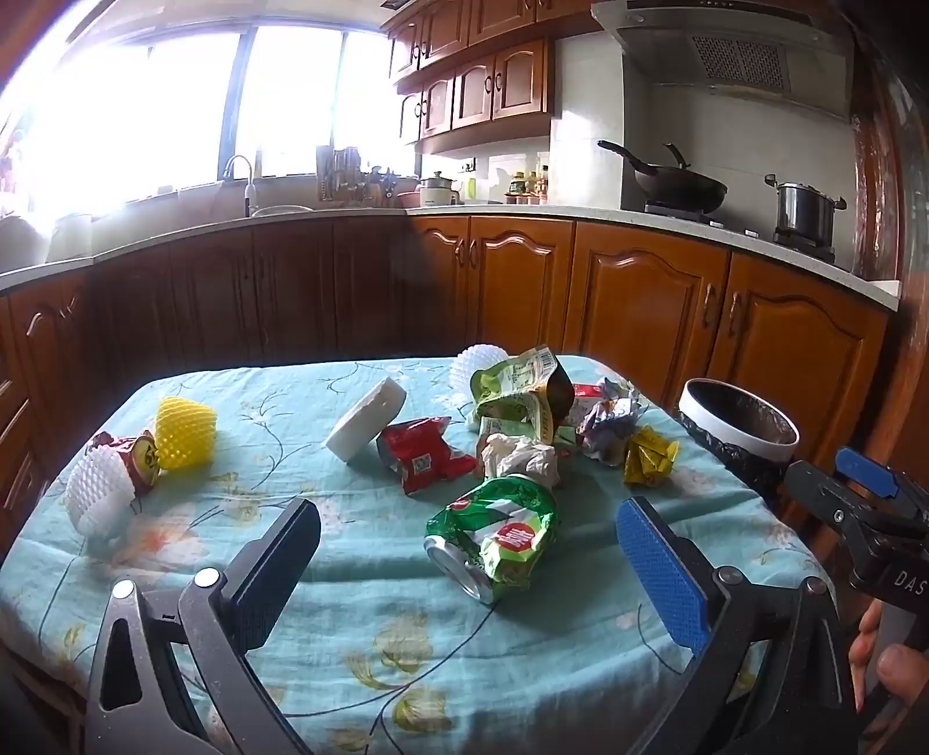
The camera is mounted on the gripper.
closer to camera: the crushed green can or the green bag?
Should be the crushed green can.

How wide does the white foam block measure? Measure in inches.
Looks like 1.4in.

Quick one: depth of the wok? Measure in inches.
About 32.5in.

which is deeper the light blue floral cloth or the yellow wrapper located at x=651, y=456
The yellow wrapper is further away.

farther from camera: the white foam block or the crumpled white paper?
The white foam block is further.

Find the distance between the yellow wrapper located at x=651, y=456 and the red wrapper located at x=418, y=454. Measure in inches.
It comes to 8.6in.

